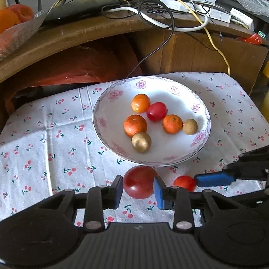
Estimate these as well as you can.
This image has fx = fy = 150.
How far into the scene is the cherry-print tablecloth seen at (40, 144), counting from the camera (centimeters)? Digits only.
22.6
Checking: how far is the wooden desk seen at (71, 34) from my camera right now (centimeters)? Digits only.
17.3
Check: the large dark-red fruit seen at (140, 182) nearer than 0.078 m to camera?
No.
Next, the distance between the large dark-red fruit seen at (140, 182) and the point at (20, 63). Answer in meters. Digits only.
0.228
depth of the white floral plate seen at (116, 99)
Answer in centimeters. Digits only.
26.6
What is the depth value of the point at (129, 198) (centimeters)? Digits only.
18.5
